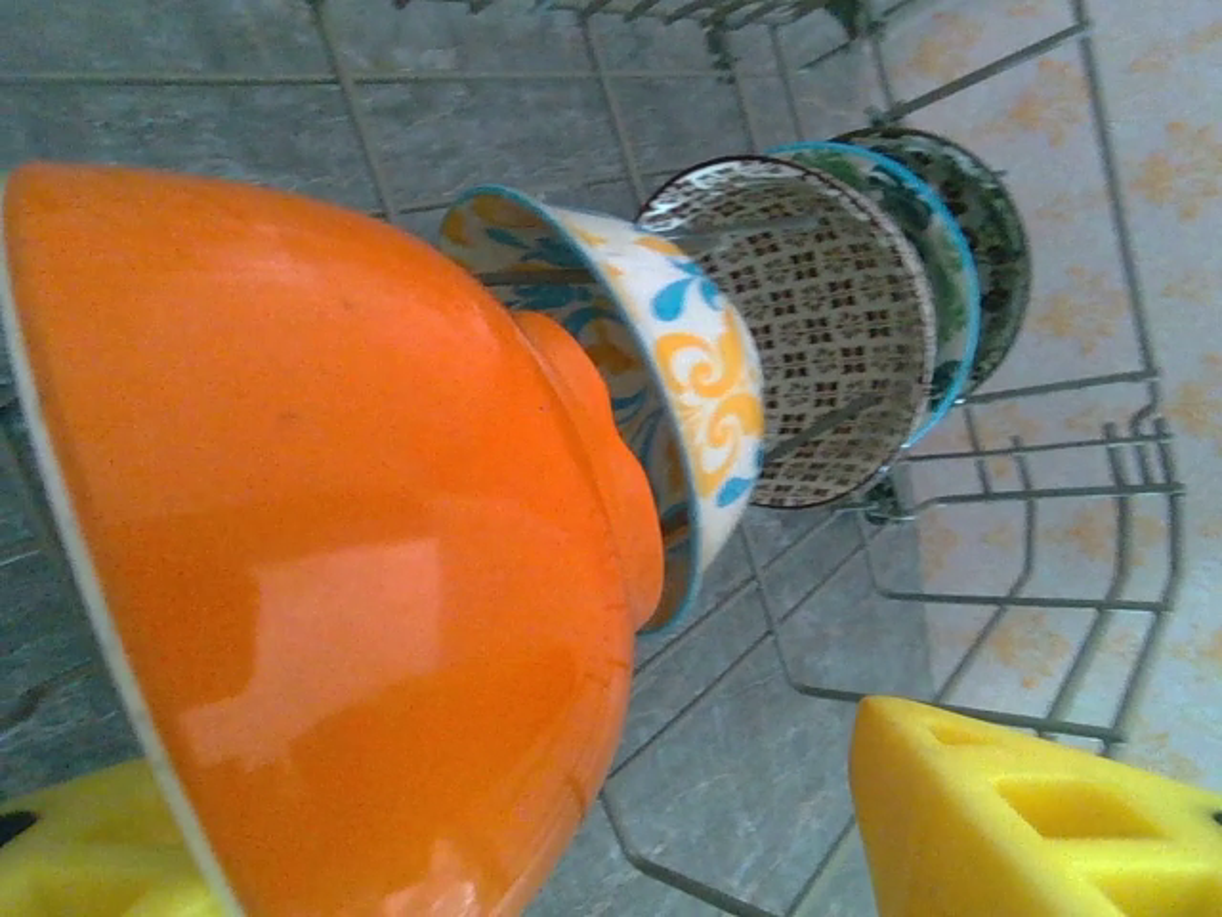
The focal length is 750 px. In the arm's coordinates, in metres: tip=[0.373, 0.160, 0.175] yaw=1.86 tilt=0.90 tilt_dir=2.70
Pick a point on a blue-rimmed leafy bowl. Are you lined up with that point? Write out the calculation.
Blue-rimmed leafy bowl: at (669, 342)
Spot straight below the gripper: (261, 647)
Offset right in the image: about 0.037 m
Offset up in the image: about 0.066 m
Image right, in the arm's axes = (cos(yaw), sin(yaw)) = (cos(1.86), sin(1.86)) = (-0.285, 0.958)
Image up, in the arm's axes = (-sin(yaw), cos(yaw)) = (-0.958, -0.285)
Move = offset right * image right + offset up * image up = 0.037 * (-0.285, 0.958) + 0.066 * (-0.958, -0.285) = (-0.074, 0.017) m
New position = tip + move = (0.373, 0.160) + (-0.074, 0.017) = (0.299, 0.177) m
Length of the move = sqrt((-0.074)^2 + 0.017^2) = 0.076 m
Lined up (within 0.02 m)? 0.076 >= 0.02, so no
